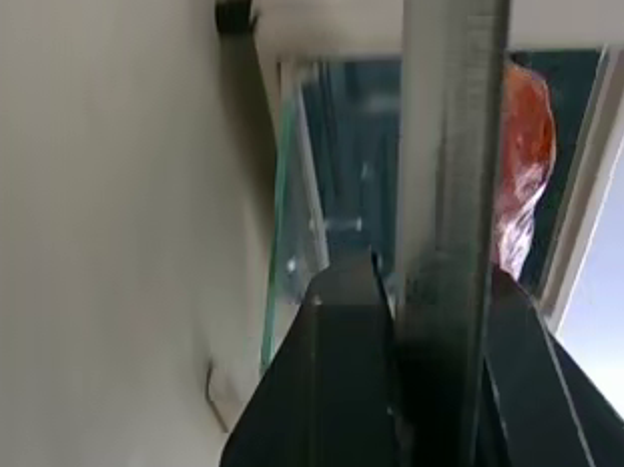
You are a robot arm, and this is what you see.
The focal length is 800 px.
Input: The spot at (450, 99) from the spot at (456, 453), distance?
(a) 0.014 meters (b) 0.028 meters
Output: (b)
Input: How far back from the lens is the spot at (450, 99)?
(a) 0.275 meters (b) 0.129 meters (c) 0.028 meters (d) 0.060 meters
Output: (d)
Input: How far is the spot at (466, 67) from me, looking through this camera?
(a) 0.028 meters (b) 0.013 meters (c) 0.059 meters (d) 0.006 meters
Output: (c)
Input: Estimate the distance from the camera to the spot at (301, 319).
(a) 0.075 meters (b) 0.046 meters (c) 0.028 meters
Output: (a)
